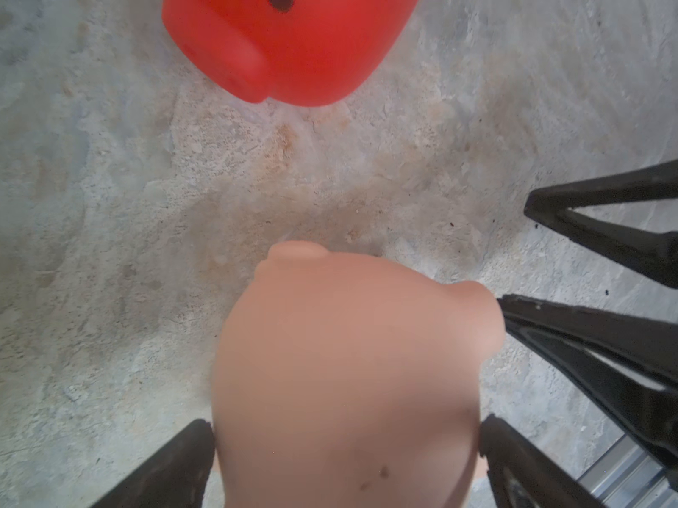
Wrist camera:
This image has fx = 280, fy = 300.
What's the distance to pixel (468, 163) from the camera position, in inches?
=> 7.3 in from the camera.
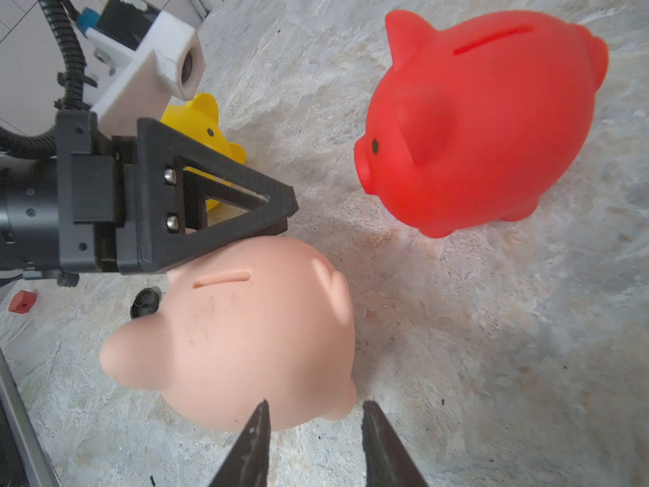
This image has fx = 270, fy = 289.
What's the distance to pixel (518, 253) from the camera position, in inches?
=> 7.4 in from the camera.
